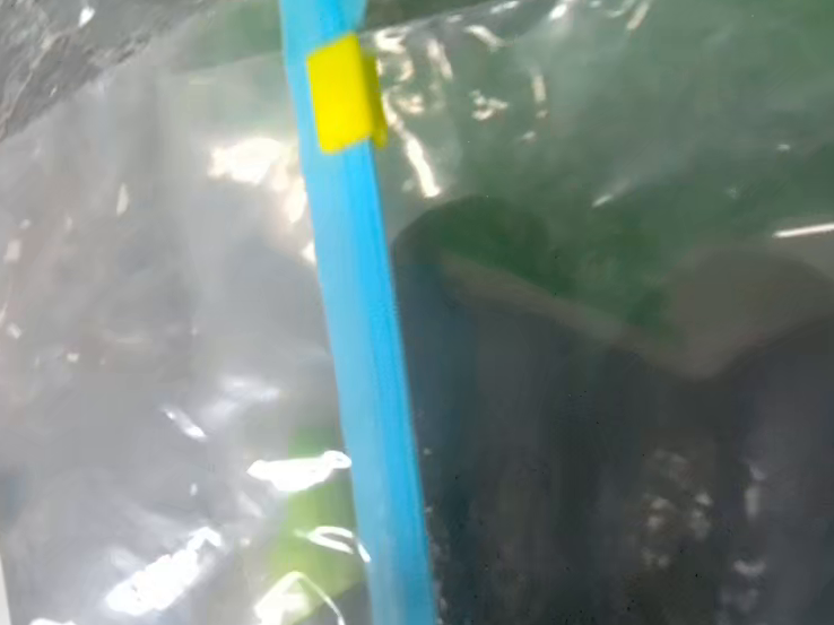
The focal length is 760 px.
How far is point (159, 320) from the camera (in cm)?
18.8
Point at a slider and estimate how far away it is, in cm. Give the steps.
Pixel: (341, 93)
Opposite edges: (335, 40), (355, 145)
Span in the image = √((355 - 335)² + (145 - 40)²) = 107 px
Physical span ≈ 1.5 cm
Depth = focal length · physical span / span in the image = 760 · 1.5 / 107 = 10.7 cm
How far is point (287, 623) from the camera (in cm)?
15.0
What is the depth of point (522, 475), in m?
0.128
